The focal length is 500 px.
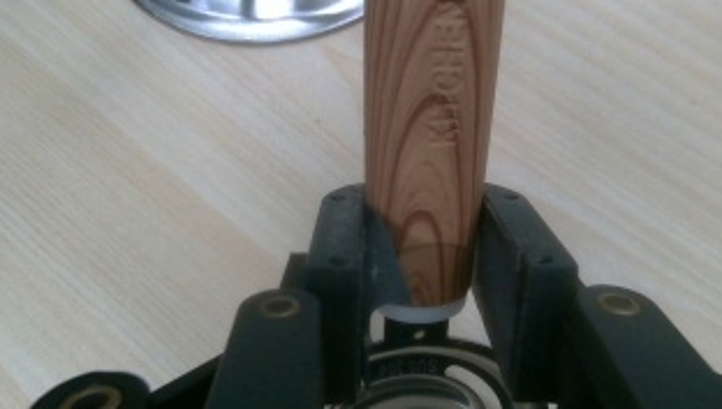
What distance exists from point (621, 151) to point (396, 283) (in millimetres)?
113

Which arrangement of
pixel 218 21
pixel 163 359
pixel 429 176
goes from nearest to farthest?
pixel 429 176
pixel 163 359
pixel 218 21

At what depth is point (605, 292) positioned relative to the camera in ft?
0.240

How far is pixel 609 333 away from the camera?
64mm

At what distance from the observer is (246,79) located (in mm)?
181

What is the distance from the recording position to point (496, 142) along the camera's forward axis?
17.0cm

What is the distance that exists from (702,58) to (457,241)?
5.63 inches

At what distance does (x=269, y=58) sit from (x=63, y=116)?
77 millimetres

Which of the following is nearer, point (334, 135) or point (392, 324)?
point (392, 324)

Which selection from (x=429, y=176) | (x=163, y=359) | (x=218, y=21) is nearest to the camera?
(x=429, y=176)

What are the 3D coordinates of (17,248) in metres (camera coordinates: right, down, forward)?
(-0.117, 0.015, 0.174)

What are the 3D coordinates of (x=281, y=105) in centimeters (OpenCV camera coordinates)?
(-2.8, -3.5, 17.8)

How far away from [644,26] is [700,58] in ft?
0.073

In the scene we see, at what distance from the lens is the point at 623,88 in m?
0.171

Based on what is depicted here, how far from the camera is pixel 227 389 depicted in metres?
0.055

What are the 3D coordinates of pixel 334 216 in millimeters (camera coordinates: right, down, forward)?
(-5, 2, 92)

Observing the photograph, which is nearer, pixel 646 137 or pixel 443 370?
pixel 443 370

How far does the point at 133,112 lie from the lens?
182 mm

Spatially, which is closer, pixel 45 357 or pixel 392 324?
pixel 392 324

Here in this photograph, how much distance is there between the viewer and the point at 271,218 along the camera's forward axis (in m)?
0.170

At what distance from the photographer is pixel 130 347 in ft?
0.539

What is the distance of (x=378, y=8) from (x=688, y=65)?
145 millimetres
